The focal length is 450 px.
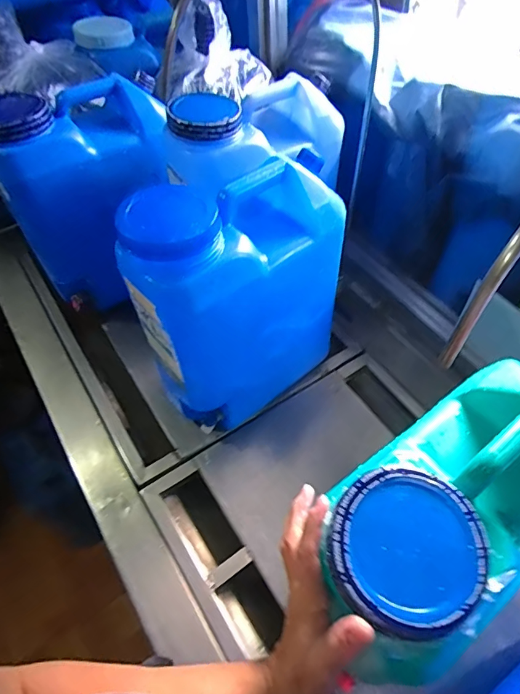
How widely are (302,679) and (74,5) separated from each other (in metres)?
1.405

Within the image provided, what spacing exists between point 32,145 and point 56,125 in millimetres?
72

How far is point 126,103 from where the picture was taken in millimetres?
865

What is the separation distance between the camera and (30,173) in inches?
31.69

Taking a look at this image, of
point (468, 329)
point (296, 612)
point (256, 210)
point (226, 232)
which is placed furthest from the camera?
point (256, 210)

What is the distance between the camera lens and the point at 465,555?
0.324 meters

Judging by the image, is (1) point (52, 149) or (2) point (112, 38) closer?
(1) point (52, 149)

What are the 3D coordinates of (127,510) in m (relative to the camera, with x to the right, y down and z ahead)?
(-0.227, 0.285, 0.797)

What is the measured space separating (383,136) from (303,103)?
20.1 cm

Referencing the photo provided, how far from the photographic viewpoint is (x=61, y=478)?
1069 mm

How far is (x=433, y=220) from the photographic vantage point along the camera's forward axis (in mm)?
880

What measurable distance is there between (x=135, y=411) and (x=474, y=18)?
52.82 inches

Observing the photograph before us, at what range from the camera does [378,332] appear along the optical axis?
0.950 metres

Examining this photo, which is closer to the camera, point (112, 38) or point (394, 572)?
point (394, 572)

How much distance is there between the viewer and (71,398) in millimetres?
976

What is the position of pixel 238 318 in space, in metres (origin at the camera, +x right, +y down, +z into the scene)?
(-0.027, -0.039, 0.613)

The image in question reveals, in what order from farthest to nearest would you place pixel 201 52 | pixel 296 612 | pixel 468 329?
pixel 201 52 > pixel 296 612 > pixel 468 329

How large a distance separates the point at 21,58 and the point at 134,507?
892 millimetres

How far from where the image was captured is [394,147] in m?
0.925

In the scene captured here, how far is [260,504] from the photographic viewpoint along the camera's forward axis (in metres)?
0.782

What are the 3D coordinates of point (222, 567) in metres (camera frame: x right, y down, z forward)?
(-0.058, 0.354, 0.723)

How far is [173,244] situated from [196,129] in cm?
30.9

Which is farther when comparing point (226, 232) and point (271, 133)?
point (271, 133)
